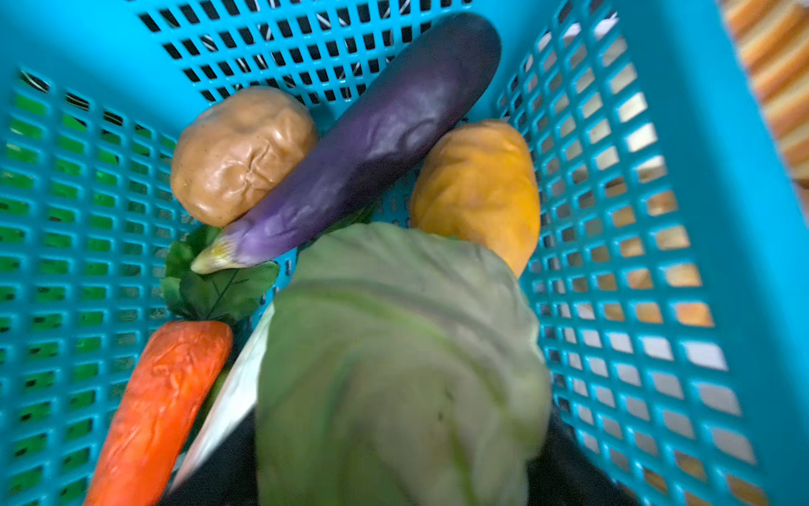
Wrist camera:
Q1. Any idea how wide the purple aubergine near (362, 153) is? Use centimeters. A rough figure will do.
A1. My estimate is 4 centimeters.

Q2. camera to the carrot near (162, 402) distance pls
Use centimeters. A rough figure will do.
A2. The depth is 13 centimeters.

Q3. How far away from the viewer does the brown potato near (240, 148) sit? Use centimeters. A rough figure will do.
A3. The brown potato near (240, 148) sits about 15 centimeters away.

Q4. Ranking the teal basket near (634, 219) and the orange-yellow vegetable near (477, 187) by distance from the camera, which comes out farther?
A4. The orange-yellow vegetable is deeper.

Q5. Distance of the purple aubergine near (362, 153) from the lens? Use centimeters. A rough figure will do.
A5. That's 14 centimeters.

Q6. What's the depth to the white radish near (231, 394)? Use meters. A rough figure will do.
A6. That's 0.13 meters.

